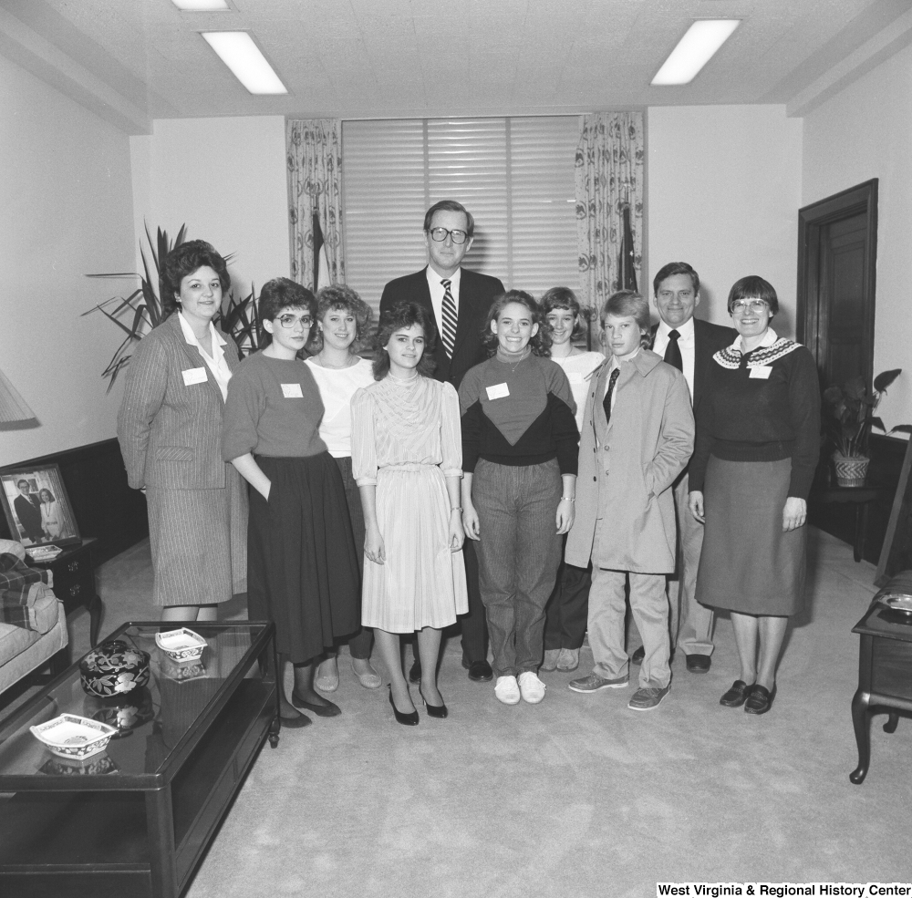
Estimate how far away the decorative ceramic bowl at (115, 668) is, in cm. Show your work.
Endpoints: (79, 668), (149, 668)
True size: about 18.2 cm
Apparent size = 149 - 79 = 70 px
Focal length: about 840 px
Depth = focal length * true size / apparent size = 840 * 18.2 / 70 = 218.4 cm
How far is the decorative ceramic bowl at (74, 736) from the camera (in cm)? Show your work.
Endpoints: (30, 728), (106, 747)
True size: about 18.1 cm
Apparent size = sqrt((106 - 30)^2 + (747 - 728)^2) = 78 px
Depth = focal length * true size / apparent size = 840 * 18.1 / 78 = 194.9 cm
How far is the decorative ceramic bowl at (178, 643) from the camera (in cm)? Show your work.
Endpoints: (156, 643), (207, 643)
True size: about 15.2 cm
Apparent size = 207 - 156 = 51 px
Depth = focal length * true size / apparent size = 840 * 15.2 / 51 = 250.4 cm
